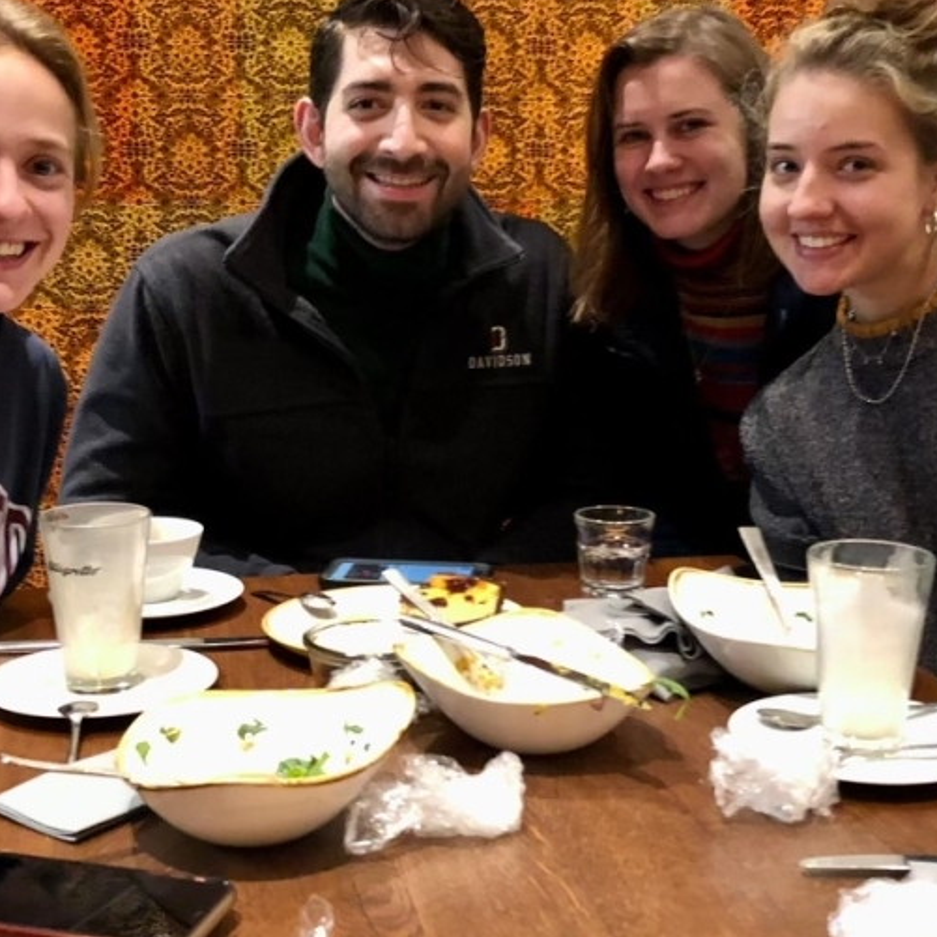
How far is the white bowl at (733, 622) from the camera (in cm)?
123.3
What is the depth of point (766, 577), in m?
1.285
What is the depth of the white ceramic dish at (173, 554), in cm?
139.0
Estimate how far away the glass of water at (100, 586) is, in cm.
111.2
